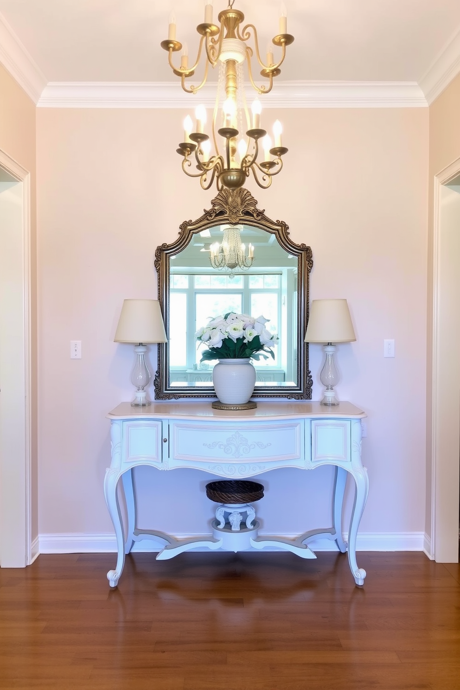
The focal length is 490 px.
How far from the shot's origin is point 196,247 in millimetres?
2865

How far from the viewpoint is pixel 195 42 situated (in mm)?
2434

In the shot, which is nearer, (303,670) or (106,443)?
(303,670)

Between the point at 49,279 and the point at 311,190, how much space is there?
163 centimetres

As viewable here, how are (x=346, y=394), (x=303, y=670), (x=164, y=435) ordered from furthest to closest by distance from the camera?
(x=346, y=394) > (x=164, y=435) > (x=303, y=670)

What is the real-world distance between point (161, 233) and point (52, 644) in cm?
211

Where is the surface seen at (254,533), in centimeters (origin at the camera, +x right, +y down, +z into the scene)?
(13, 101, 262)

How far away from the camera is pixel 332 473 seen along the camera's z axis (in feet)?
9.55

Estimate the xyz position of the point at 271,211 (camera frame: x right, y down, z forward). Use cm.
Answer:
(25, -79, 288)

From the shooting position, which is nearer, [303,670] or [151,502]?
[303,670]

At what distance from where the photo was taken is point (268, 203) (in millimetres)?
2883

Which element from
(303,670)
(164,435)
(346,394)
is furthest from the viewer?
(346,394)

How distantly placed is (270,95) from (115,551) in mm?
2829

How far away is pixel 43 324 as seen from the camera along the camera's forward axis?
9.46 ft

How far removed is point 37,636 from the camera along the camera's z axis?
2078 millimetres

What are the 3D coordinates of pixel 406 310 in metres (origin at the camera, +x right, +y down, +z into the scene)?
(1.05, -0.20, 2.91)

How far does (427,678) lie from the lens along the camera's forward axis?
6.00 ft

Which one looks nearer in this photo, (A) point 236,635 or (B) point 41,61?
(A) point 236,635

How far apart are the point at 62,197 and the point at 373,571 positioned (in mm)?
2758

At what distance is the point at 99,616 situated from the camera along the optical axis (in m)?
2.22

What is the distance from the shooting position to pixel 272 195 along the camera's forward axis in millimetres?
2883

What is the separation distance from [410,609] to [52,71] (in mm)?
3313

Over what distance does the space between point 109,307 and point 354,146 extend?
174cm
